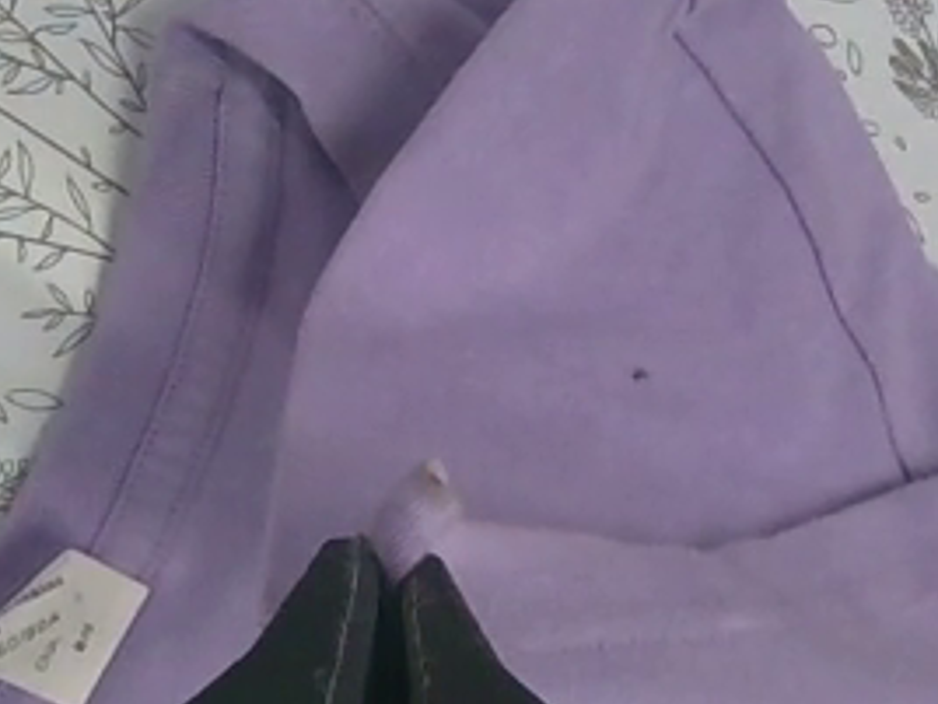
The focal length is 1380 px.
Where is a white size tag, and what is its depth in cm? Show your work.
Pixel: (47, 628)
Endpoints: (1, 612), (104, 672)
Apparent size = sqrt((104 - 1)^2 + (672 - 612)^2) = 119 px
Actual size: about 2.1 cm
Depth = focal length * actual size / apparent size = 1380 * 2.1 / 119 = 24.4 cm
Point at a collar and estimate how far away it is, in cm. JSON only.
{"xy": [428, 502], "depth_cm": 23.6}
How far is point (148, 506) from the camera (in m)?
0.233
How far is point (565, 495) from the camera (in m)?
0.258
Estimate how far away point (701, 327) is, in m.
0.263
